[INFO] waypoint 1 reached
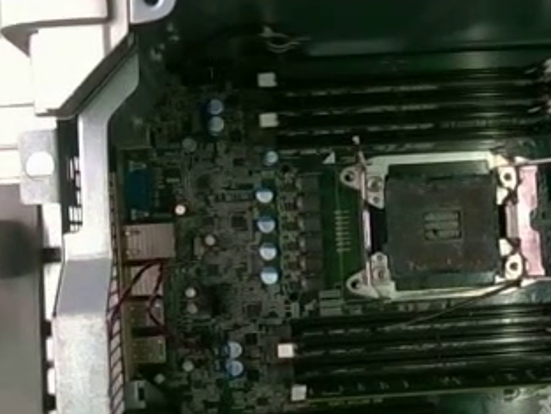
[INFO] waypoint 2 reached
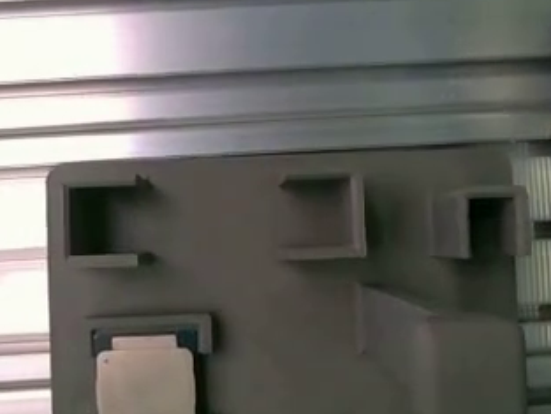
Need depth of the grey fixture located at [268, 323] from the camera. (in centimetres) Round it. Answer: 32 centimetres
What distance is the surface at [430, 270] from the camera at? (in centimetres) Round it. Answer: 33 centimetres
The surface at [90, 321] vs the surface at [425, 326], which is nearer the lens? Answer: the surface at [425, 326]
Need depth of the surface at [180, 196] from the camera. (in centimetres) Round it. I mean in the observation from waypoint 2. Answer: 32 centimetres
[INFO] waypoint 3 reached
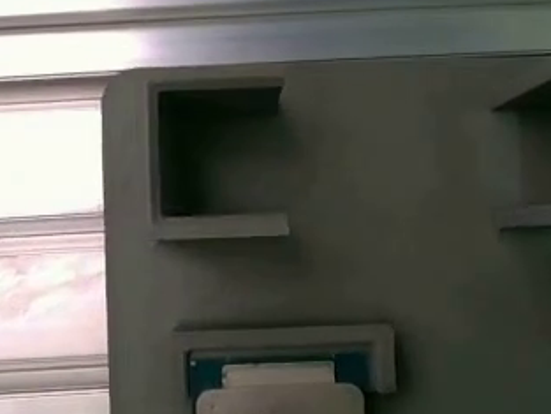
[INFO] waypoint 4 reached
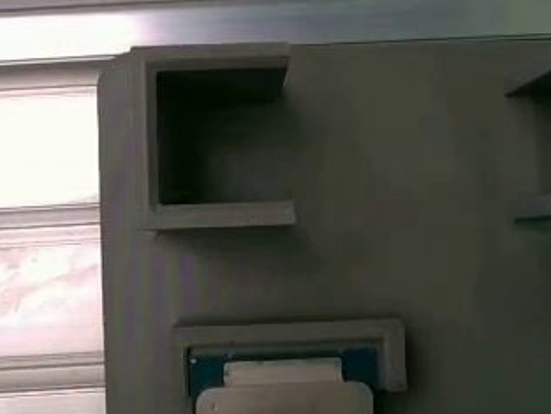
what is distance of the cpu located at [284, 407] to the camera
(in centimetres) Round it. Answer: 16 centimetres
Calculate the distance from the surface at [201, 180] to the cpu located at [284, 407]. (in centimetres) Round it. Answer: 6 centimetres
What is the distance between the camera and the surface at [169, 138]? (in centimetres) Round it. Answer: 16 centimetres
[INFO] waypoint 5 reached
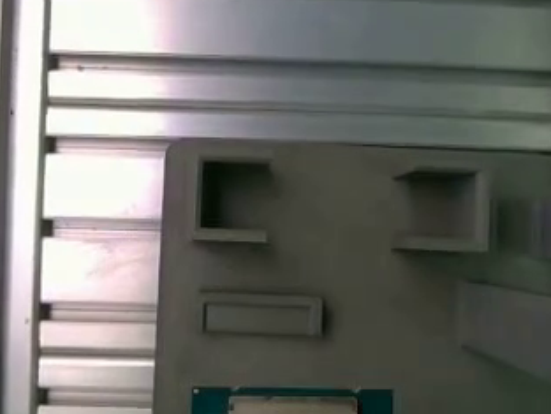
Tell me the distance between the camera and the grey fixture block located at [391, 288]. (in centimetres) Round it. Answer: 33 centimetres
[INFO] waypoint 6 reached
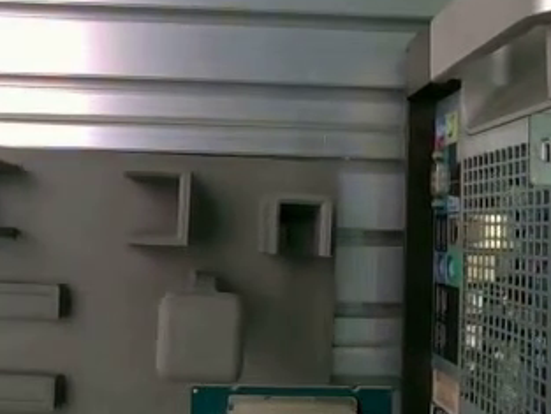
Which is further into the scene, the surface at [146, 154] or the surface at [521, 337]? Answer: the surface at [146, 154]
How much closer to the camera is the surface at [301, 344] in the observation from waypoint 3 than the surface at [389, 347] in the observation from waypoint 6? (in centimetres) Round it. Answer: 21 centimetres
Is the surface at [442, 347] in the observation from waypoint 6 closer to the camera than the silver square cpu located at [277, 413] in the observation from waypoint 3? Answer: no
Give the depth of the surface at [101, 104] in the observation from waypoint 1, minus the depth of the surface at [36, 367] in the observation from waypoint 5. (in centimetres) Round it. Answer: -10 centimetres
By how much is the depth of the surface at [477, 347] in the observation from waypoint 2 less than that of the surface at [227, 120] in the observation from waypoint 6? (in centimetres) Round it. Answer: 19 centimetres
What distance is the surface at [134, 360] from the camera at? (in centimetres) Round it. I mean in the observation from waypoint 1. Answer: 34 centimetres
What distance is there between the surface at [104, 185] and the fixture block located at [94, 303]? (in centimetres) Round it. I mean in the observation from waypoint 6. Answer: 6 centimetres
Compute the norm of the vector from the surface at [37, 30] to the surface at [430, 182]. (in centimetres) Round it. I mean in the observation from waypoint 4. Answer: 11 centimetres
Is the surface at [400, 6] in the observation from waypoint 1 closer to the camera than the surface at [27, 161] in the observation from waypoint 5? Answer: yes
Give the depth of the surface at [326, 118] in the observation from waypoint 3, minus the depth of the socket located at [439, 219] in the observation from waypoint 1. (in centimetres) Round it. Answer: -17 centimetres
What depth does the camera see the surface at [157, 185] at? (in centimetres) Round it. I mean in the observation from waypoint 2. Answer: 32 centimetres
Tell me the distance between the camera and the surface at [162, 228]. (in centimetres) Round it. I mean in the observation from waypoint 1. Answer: 33 centimetres
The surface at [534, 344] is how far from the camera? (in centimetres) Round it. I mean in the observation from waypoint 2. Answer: 34 centimetres
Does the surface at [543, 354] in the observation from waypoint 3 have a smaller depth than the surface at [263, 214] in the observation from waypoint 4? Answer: no
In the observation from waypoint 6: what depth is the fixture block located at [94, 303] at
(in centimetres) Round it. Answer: 37 centimetres
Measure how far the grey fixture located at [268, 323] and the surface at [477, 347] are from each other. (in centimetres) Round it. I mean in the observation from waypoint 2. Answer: 15 centimetres
